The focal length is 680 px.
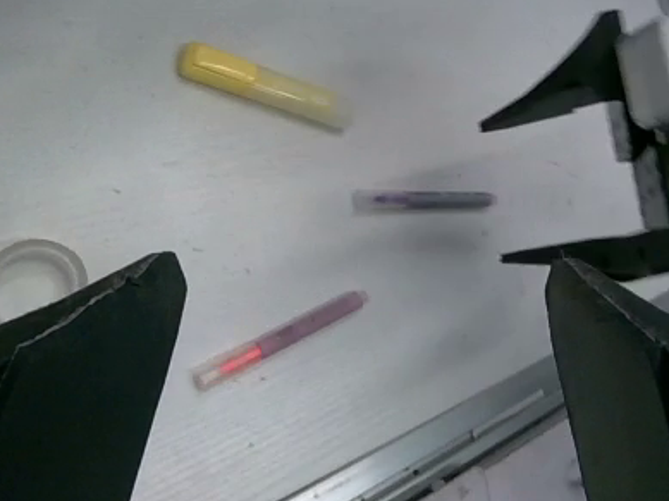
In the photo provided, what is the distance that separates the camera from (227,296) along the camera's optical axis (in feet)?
1.36

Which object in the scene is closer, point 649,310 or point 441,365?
point 649,310

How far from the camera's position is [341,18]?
482 mm

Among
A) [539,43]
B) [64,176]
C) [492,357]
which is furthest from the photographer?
[539,43]

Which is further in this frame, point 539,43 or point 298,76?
point 539,43

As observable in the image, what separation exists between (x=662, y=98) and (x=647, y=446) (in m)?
0.20

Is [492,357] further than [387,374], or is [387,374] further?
[492,357]

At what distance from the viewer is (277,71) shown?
0.45 metres

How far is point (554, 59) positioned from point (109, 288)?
540 mm

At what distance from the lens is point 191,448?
394 mm

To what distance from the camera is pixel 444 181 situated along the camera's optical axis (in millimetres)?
500

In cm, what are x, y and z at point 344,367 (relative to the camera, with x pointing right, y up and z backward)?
(0.7, -7.4, -44.3)

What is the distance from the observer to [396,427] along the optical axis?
45.4 centimetres

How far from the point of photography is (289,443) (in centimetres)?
42.0

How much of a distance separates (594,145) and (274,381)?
0.35m

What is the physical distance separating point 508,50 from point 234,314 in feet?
1.05

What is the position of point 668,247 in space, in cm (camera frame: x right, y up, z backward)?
(15.4, 0.1, -30.1)

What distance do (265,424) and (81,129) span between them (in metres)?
0.20

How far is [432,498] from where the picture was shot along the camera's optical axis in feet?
1.49

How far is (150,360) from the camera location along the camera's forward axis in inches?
5.38

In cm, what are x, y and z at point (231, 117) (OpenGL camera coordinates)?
(-6.6, 8.5, -43.3)

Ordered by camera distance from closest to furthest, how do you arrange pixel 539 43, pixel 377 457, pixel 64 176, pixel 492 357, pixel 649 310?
pixel 649 310
pixel 64 176
pixel 377 457
pixel 492 357
pixel 539 43

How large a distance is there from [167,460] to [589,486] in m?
0.31
